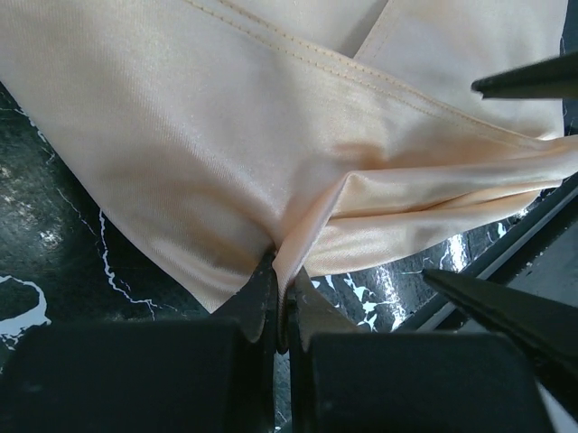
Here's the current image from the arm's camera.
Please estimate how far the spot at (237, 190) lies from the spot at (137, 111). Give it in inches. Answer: 1.7
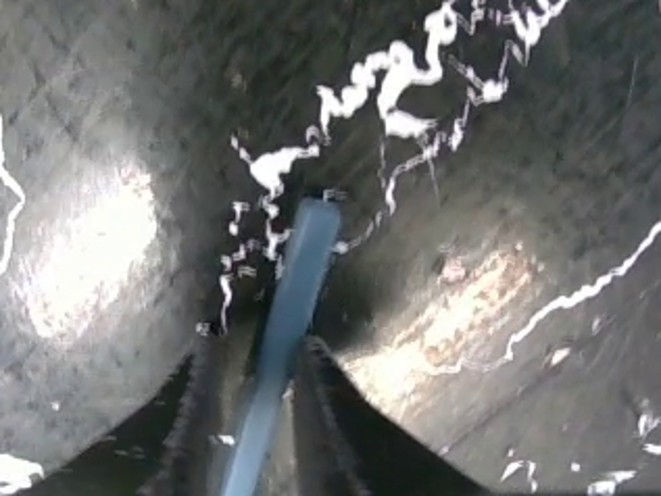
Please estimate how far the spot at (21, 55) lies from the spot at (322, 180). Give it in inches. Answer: 2.1
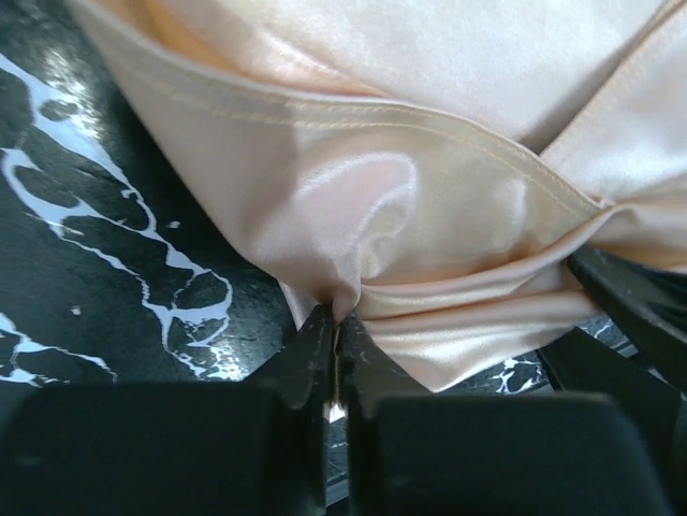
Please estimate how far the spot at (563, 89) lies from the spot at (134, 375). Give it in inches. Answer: 6.7
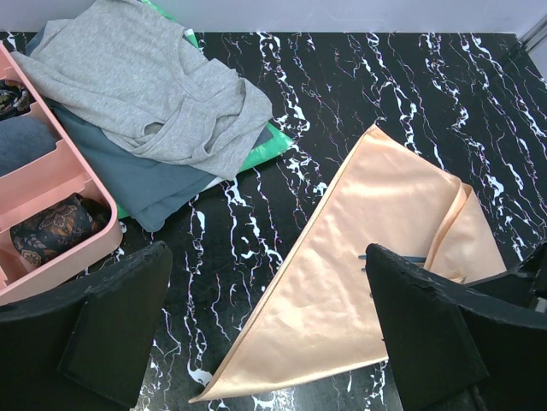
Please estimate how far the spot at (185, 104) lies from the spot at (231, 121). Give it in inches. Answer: 2.5
